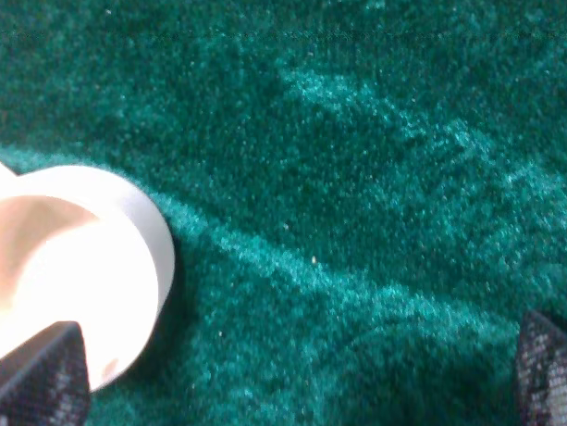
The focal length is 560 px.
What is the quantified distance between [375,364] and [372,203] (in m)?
0.053

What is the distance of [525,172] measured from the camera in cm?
17.5

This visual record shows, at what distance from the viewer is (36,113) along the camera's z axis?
0.160m

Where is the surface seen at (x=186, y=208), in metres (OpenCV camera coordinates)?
(-0.029, -0.001, 0.168)

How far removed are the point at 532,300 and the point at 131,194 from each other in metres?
0.131

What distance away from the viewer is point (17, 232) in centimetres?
15.4

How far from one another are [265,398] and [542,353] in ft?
0.323

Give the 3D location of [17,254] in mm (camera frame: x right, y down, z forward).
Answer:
(-74, 12, 157)

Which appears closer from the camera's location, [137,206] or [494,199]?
[137,206]

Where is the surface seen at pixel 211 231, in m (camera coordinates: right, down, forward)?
(-0.022, 0.006, 0.170)

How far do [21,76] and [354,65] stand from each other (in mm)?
94

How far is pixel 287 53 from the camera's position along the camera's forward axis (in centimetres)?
16.2

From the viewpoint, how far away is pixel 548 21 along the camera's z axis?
0.168 metres

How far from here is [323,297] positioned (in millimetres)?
177

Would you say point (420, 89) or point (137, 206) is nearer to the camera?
point (137, 206)

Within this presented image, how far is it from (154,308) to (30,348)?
0.037 meters

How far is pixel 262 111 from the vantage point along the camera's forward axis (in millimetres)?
165

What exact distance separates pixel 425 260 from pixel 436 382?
0.137ft

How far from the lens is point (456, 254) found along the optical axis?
178mm

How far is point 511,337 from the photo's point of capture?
0.606 ft
